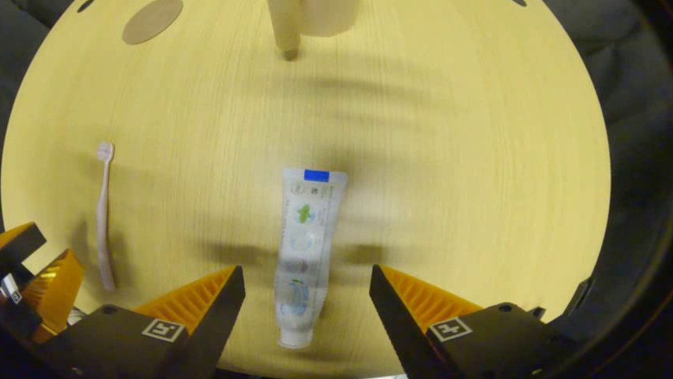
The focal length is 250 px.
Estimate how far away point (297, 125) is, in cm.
20.6
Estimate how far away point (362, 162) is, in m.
0.20
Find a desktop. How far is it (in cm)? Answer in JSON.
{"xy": [468, 149], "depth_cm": 19.6}
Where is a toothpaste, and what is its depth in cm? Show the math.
Pixel: (302, 251)
Edges: (277, 257), (330, 262)
Size in pixels = √((330 − 277)² + (262 − 257)²) = 53 px
Actual size ≈ 3.9 cm
Distance = focal length × actual size ÷ size in pixels = 250 × 3.9 ÷ 53 = 18.4 cm
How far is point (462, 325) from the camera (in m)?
0.06
